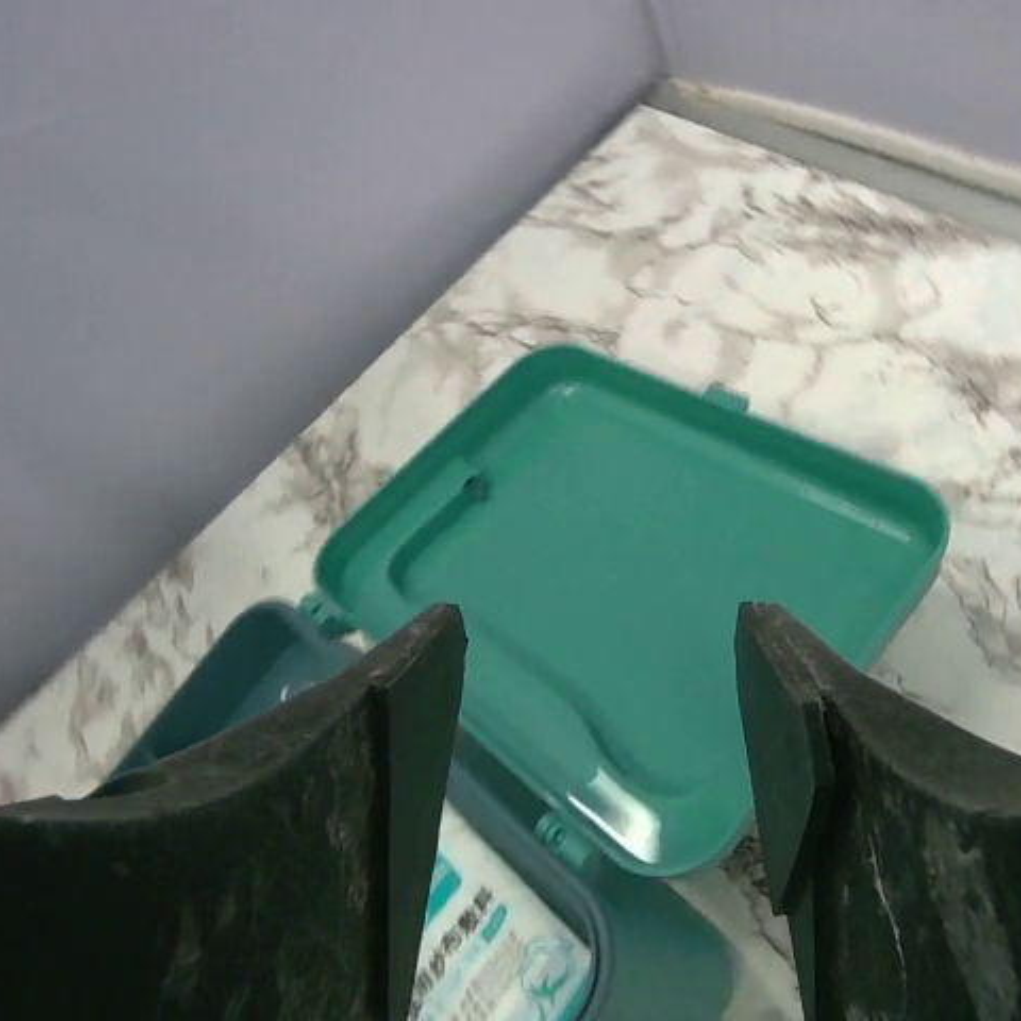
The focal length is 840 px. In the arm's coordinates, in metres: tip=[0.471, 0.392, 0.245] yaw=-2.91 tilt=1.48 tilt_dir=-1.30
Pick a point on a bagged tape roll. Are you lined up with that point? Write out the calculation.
Bagged tape roll: pixel (498, 958)
Going straight down, the gripper lands at: (851, 855)
Gap right in the image ≈ -0.088 m
Gap up in the image ≈ -0.040 m
Image right, in the arm's axes = (cos(yaw), sin(yaw)) = (cos(-2.91), sin(-2.91)) = (-0.973, -0.230)
Image up, in the arm's axes = (-sin(yaw), cos(yaw)) = (0.230, -0.973)
Move = gap right * image right + gap up * image up = -0.088 * (-0.973, -0.230) + (-0.040) * (0.230, -0.973) = (0.076, 0.059) m
Target = tip + move = (0.471, 0.392) + (0.076, 0.059) = (0.547, 0.451) m
Length of the move = sqrt(0.076^2 + 0.059^2) = 0.096 m
Lined up (within 0.02 m)? 0.096 >= 0.02, so no
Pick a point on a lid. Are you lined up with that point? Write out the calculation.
Lid: pixel (598, 509)
Going straight down, the gripper lands at: (851, 855)
Gap right in the image ≈ -0.069 m
Gap up in the image ≈ 0.130 m
Image right, in the arm's axes = (cos(yaw), sin(yaw)) = (cos(-2.91), sin(-2.91)) = (-0.973, -0.230)
Image up, in the arm's axes = (-sin(yaw), cos(yaw)) = (0.230, -0.973)
Move = gap right * image right + gap up * image up = -0.069 * (-0.973, -0.230) + 0.130 * (0.230, -0.973) = (0.097, -0.111) m
Target = tip + move = (0.471, 0.392) + (0.097, -0.111) = (0.568, 0.281) m
Length of the move = sqrt(0.097^2 + (-0.111)^2) = 0.147 m
Lined up (within 0.02 m)? 0.147 >= 0.02, so no
